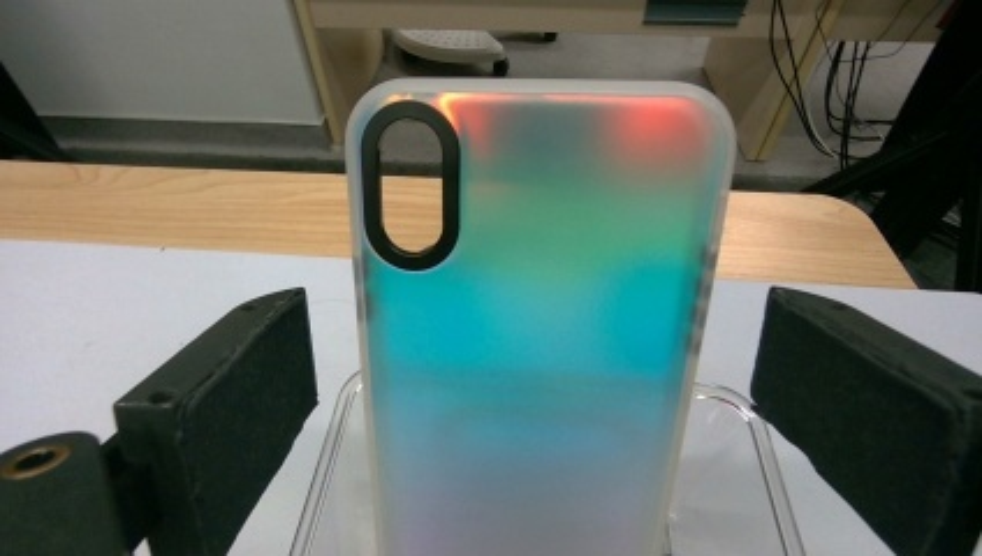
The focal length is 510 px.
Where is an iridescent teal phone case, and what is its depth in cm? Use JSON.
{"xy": [538, 325], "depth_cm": 10.7}
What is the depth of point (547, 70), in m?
1.718
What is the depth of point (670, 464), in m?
0.118
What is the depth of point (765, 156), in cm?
138.2
